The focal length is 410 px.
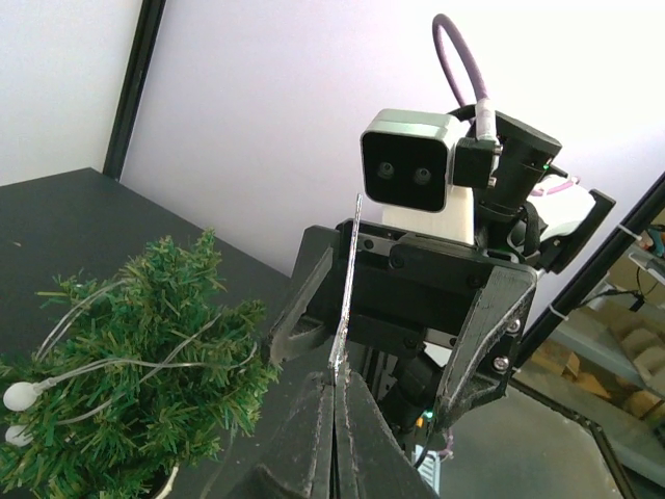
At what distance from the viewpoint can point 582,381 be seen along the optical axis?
2.760 metres

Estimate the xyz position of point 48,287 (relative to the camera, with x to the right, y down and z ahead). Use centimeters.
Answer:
(-40.9, 5.0, 57.8)

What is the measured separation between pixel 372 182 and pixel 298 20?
71.1 cm

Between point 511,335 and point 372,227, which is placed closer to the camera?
point 511,335

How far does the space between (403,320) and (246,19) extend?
2.574ft

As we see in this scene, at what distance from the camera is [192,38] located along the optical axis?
83.5cm

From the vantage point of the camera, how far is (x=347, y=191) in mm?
879

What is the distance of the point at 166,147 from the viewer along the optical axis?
3.057 feet

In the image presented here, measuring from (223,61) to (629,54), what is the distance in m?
0.743

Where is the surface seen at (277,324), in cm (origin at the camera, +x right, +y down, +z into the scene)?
(-2.4, 3.1, 17.6)

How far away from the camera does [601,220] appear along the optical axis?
0.483 metres

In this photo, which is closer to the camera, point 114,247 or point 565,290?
point 114,247

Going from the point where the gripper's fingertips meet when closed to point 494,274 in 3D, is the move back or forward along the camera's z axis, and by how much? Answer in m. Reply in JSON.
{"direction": "forward", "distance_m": 0.093}

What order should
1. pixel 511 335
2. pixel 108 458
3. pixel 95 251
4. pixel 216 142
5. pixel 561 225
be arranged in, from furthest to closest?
pixel 216 142
pixel 95 251
pixel 561 225
pixel 108 458
pixel 511 335

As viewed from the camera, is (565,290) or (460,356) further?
(565,290)

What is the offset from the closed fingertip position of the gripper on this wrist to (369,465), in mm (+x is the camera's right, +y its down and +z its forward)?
(4, -4, -40)

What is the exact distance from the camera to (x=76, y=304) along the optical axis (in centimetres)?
28.6

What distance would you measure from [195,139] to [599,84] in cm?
79.9

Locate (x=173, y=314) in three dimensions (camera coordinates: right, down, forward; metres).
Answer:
(-0.114, 0.044, 0.287)

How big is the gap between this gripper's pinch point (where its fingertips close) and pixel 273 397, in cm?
54.4

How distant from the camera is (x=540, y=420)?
2.882ft

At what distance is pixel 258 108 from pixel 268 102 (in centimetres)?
2.7

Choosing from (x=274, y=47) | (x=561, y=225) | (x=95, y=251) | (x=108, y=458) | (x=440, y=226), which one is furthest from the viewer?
(x=274, y=47)

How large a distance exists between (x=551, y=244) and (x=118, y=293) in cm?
49.0

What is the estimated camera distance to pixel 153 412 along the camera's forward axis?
262 mm

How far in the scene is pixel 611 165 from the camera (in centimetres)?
74.1

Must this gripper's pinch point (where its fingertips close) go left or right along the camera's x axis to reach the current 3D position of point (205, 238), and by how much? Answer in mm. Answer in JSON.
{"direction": "left", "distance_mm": 88}
